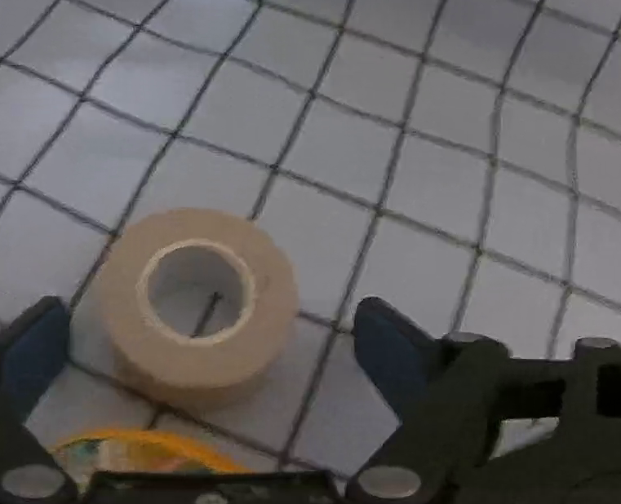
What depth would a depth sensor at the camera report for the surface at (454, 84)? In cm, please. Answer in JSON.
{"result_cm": 21.1}
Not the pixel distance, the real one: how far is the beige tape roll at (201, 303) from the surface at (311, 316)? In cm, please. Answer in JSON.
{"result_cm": 3.9}
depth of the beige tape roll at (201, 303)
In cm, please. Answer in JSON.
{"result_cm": 13.9}
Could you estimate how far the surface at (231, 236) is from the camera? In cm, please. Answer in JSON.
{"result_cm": 12.8}
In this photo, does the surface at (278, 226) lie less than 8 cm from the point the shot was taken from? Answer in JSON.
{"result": false}
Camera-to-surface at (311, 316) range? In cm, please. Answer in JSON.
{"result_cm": 16.8}
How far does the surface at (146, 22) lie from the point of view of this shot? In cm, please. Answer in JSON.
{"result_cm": 20.3}
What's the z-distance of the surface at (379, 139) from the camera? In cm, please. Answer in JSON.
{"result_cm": 20.3}
